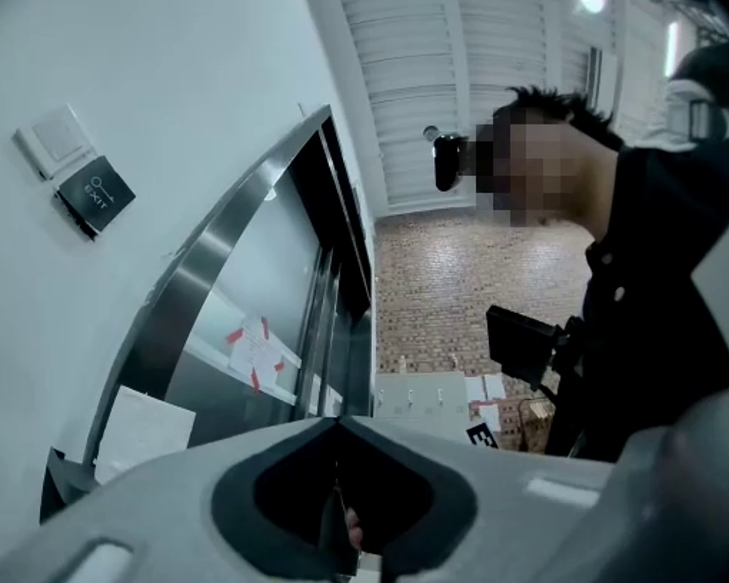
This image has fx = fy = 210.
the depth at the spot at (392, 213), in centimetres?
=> 512.5 centimetres.
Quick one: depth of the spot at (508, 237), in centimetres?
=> 391.5 centimetres.
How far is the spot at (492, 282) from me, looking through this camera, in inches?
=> 126.9 inches.
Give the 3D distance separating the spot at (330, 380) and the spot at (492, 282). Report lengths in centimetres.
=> 295.6 centimetres.
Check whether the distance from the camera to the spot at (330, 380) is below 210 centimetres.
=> Yes.
